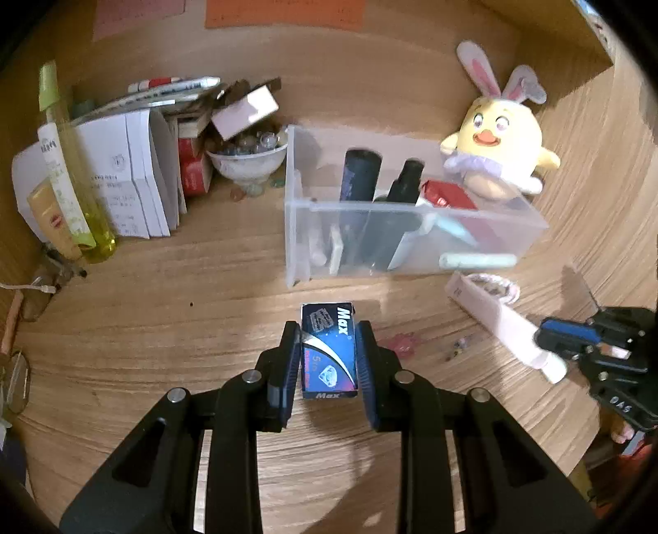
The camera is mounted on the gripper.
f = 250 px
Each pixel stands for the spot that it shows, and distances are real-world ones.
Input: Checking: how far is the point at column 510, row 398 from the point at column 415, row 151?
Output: 28.4 cm
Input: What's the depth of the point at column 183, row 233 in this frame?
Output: 22.3 cm
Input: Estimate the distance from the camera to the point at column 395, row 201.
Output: 17.2 cm
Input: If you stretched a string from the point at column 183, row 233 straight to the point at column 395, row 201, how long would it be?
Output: 20.1 cm
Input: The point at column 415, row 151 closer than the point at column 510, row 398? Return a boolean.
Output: false
